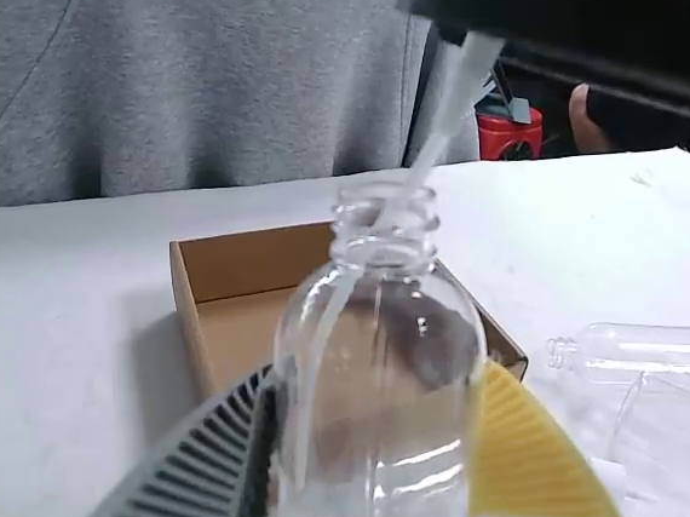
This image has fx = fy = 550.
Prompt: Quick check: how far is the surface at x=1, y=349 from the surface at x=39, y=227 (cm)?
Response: around 14.6 cm

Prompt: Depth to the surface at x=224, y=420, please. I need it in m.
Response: around 0.099 m

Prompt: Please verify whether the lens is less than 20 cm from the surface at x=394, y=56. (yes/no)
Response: no

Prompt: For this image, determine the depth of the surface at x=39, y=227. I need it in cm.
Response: around 46.6 cm

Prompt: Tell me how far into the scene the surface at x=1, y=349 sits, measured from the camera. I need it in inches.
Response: around 13.9 in

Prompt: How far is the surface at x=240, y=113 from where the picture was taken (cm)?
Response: around 50.6 cm

